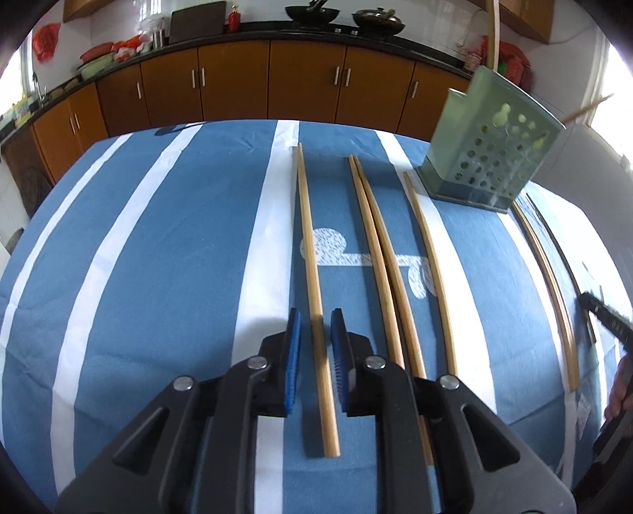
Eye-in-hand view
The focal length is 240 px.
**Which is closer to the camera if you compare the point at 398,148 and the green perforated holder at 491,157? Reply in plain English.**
Out of the point at 398,148 and the green perforated holder at 491,157, closest to the camera is the green perforated holder at 491,157.

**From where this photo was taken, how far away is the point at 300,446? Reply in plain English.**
Seen from the camera, the point at 300,446 lies at a depth of 87 mm.

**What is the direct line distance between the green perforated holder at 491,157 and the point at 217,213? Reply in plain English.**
The green perforated holder at 491,157 and the point at 217,213 sit about 244 mm from each other.

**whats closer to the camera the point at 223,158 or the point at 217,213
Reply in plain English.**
Of the point at 223,158 and the point at 217,213, the one in front from the camera's view is the point at 217,213.

